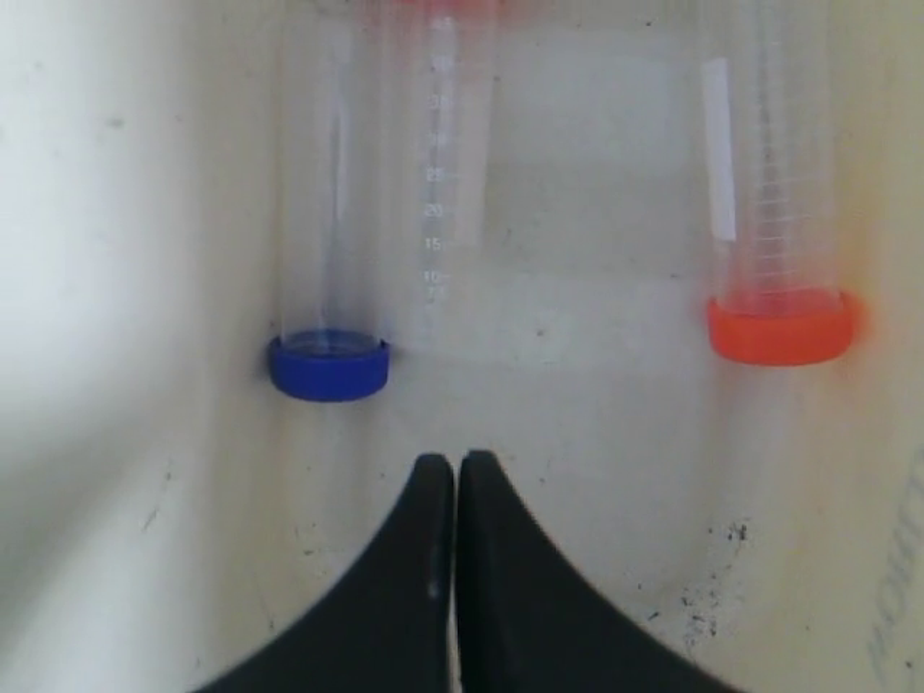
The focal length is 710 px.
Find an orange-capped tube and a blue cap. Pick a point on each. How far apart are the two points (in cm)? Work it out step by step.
Orange-capped tube: pixel (777, 306), depth ≈ 18.3 cm
Blue cap: pixel (319, 364), depth ≈ 20.2 cm
Gap in the image plane ≈ 12.2 cm
Depth gap = 20.2 - 18.3 = 1.9 cm
Straight-line distance = √(gap in the image plane² + depth gap²) = √(12.2² + 1.9²) = 12.3 cm
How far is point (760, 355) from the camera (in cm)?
18.2
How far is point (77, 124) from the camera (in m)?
0.127
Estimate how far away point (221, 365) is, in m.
0.193
